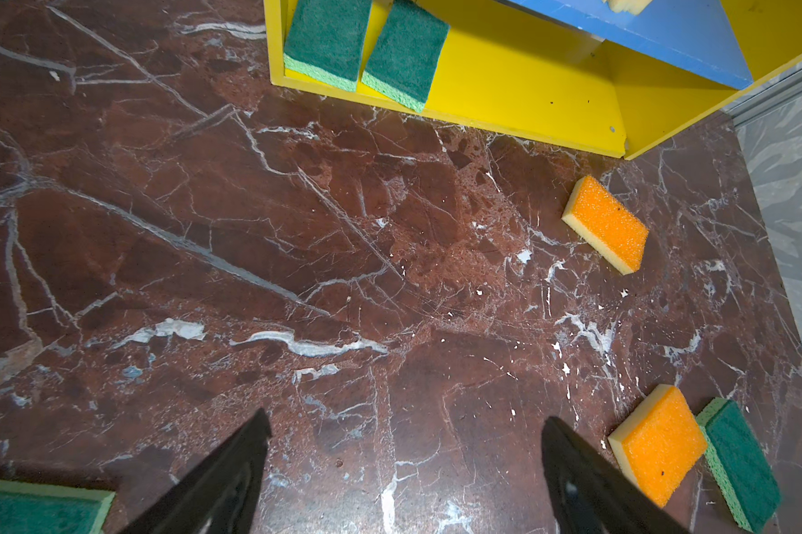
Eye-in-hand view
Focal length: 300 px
Suppose a sheet of paper hides the photo's left half. Would most of the orange sponge at (656, 442) be hidden?
No.
If someone said the orange sponge at (656, 442) is to the right of the green-topped sponge at (403, 59) in this photo, would they be wrong?
No.
